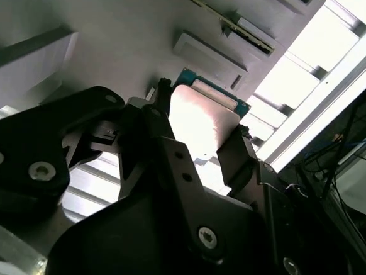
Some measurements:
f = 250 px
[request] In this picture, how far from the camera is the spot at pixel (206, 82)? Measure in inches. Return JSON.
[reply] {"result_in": 5.3}
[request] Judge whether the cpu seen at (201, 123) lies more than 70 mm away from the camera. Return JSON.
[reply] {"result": true}
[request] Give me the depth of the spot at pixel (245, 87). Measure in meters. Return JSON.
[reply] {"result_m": 0.202}
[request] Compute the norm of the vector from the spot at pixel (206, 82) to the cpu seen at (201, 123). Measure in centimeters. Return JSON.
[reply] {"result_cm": 2.4}
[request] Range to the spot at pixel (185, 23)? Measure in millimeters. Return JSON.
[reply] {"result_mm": 178}
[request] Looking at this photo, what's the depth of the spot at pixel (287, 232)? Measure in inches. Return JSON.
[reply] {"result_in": 3.1}
